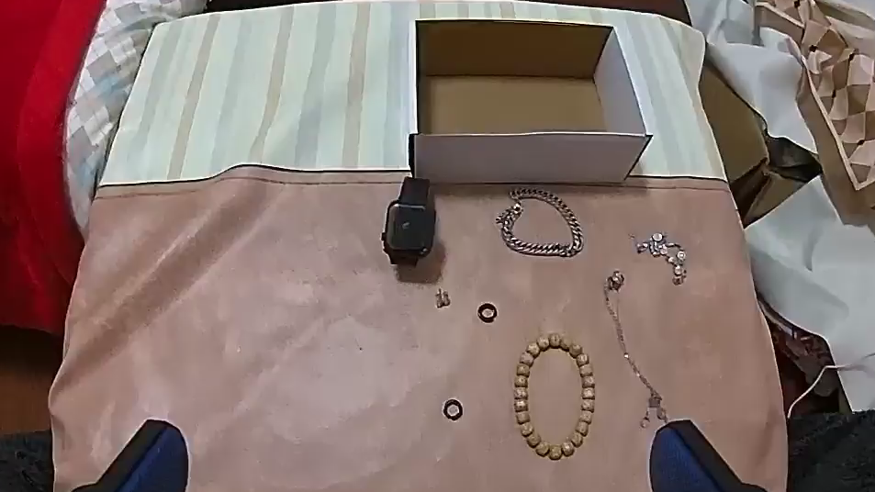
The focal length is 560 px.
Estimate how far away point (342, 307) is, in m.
0.41
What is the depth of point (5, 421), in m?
0.79
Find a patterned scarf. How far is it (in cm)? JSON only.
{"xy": [852, 96], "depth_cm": 67.6}
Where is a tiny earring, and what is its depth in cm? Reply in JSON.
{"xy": [443, 296], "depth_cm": 41.2}
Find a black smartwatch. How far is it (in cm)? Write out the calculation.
Location: (409, 225)
Opposite edges: (402, 264), (420, 178)
Apparent span = sqrt((420 - 402)**2 + (264 - 178)**2) = 88 px
Physical span ~ 6.6 cm
Distance from the camera = focal length * physical span / apparent span = 560 * 6.6 / 88 = 42.0 cm
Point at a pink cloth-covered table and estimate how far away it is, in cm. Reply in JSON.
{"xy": [264, 372], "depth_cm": 39.2}
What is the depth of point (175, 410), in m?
0.38
